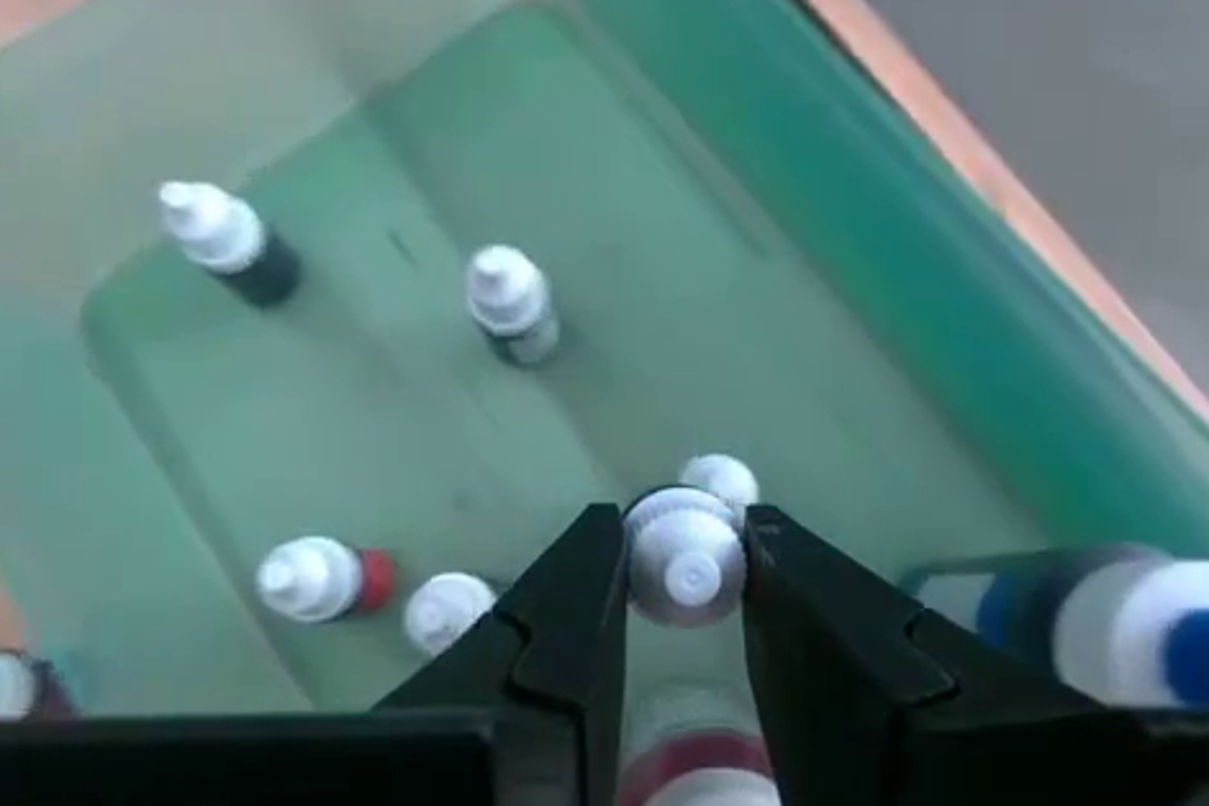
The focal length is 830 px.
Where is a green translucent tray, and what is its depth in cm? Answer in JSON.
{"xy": [445, 96], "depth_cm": 23.8}
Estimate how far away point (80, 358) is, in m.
0.224
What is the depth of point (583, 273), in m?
0.225
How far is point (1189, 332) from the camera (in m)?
1.042
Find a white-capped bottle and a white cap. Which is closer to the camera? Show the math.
White-capped bottle: pixel (684, 537), depth ≈ 9.8 cm
White cap: pixel (450, 601), depth ≈ 16.7 cm
Comparison: 9.8 < 16.7
Answer: white-capped bottle
